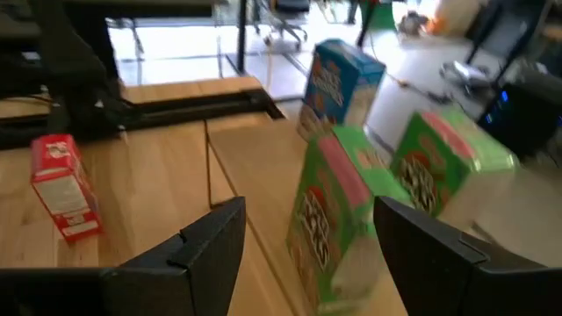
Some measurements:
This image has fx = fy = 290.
(1) which direction does the red box located at (x=59, y=179) need to be dragged to reach the green box located at (x=453, y=166), right or left?
Solution: right
(2) To reach where the red box located at (x=59, y=179) sits, must the green box located at (x=453, y=166) move closer to the camera or farther from the camera?
Solution: farther
(3) Where the red box located at (x=59, y=179) currently is, that's where the blue cereal box located at (x=346, y=71) should go; what's the move in the camera's left/right, up/down and forward/back directions?
Solution: left 314 mm, down 112 mm, forward 21 mm
(4) As seen in the frame, should the green box located at (x=453, y=166) be carried up or down to reach the blue cereal box located at (x=346, y=71)?
Solution: up
